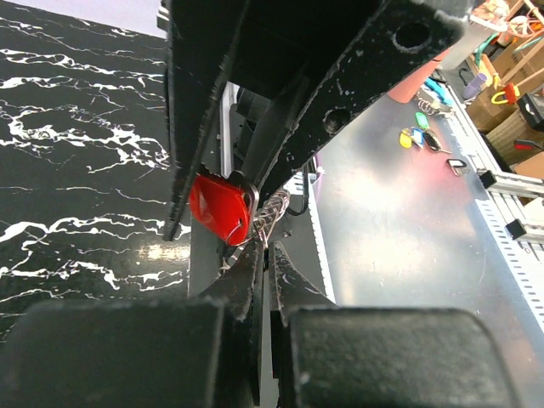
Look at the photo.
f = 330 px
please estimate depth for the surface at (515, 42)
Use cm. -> Its depth is about 297.3cm.
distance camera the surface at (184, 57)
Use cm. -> Roughly 9.0cm.
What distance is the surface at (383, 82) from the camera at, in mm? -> Its depth is about 92mm.
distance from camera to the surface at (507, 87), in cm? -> Approximately 239.6cm.
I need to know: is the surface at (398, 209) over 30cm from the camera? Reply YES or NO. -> YES.
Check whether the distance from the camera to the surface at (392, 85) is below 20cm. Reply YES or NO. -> YES.
